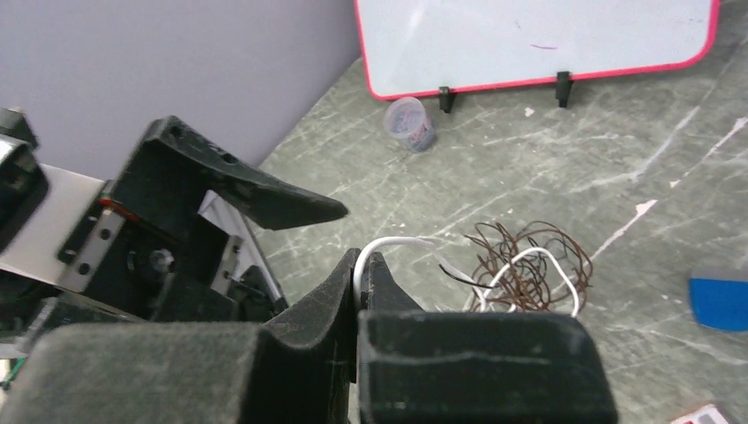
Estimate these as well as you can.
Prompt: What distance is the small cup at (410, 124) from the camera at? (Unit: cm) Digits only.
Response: 52.2

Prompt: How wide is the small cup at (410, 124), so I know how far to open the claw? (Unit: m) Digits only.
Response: 0.057

